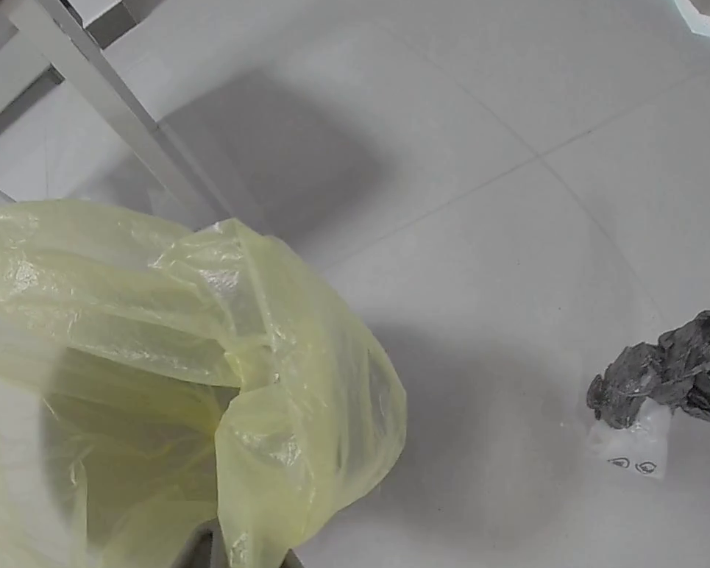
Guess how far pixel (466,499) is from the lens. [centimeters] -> 38.6 cm
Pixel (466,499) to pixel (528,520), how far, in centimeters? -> 7.5 cm
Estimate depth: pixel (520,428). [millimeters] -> 410 mm
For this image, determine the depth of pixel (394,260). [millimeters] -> 504 mm
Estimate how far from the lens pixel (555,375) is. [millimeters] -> 429 mm
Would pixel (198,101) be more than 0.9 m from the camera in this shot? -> nope
